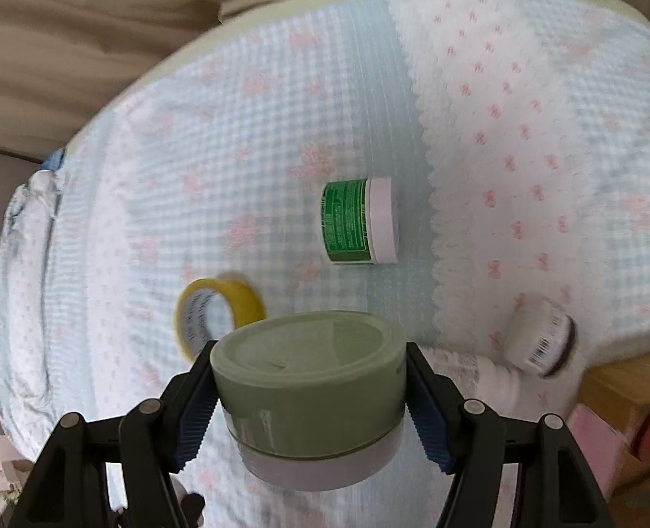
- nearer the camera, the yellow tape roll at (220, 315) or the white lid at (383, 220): white lid
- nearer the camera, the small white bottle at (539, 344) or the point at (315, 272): small white bottle at (539, 344)
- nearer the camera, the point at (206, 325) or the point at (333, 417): point at (333, 417)
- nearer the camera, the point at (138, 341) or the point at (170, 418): point at (170, 418)
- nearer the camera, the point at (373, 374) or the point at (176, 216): point at (373, 374)
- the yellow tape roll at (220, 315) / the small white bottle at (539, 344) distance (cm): 30.5
